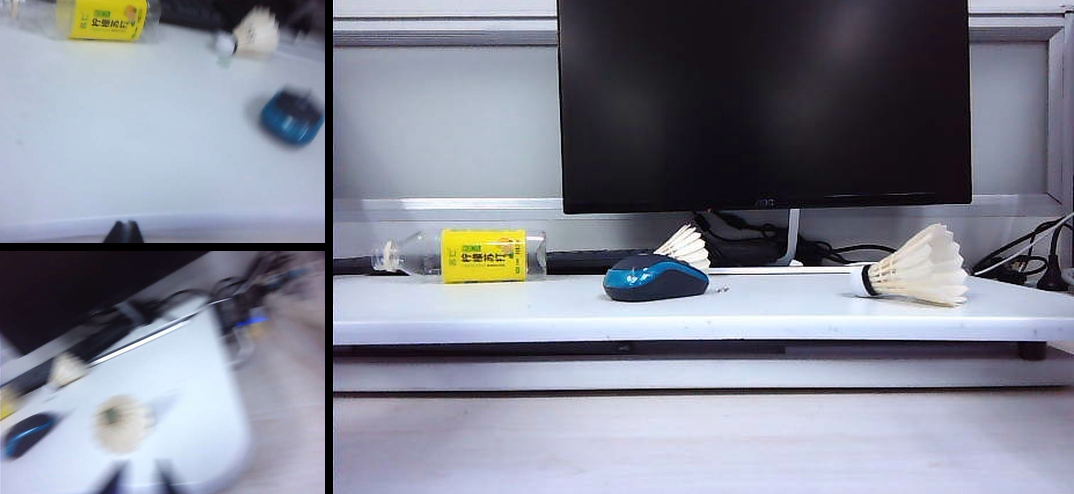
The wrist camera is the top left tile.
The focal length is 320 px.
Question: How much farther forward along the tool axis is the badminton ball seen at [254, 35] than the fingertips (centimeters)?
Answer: ~37.3 centimeters

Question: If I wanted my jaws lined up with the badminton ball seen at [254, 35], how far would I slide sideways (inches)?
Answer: Right 5.4 inches

